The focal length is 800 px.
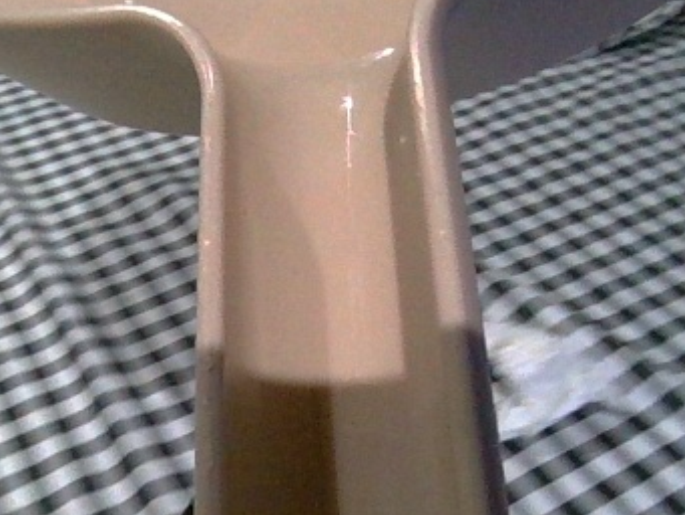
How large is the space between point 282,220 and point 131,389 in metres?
0.34

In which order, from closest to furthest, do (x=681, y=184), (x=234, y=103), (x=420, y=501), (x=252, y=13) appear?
(x=420, y=501), (x=234, y=103), (x=252, y=13), (x=681, y=184)

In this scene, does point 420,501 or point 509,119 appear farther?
point 509,119

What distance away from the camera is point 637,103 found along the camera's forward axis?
71.5 cm

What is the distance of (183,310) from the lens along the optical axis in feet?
1.57

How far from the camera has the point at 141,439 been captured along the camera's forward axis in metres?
0.39

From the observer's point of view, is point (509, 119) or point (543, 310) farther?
point (509, 119)

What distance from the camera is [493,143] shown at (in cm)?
66.1

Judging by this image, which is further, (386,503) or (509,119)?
(509,119)

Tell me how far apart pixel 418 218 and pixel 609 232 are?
0.51 m

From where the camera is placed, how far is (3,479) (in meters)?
0.37

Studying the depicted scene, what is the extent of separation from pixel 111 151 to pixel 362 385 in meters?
0.57

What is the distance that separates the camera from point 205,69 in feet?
0.33

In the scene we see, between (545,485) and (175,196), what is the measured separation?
0.33m

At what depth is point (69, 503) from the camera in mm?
357

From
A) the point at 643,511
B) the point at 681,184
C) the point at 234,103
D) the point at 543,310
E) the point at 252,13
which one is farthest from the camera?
the point at 681,184

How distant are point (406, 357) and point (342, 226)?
26 millimetres

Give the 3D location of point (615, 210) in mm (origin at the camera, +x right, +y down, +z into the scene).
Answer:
(190, -31, 592)

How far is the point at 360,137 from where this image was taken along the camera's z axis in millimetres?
115

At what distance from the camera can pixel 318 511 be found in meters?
0.09

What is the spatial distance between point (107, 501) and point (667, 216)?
1.400 feet

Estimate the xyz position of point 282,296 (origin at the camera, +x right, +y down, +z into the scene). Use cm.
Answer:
(-0.8, 0.5, 10.2)

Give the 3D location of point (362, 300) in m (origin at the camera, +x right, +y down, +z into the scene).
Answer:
(0.002, 0.005, 0.100)
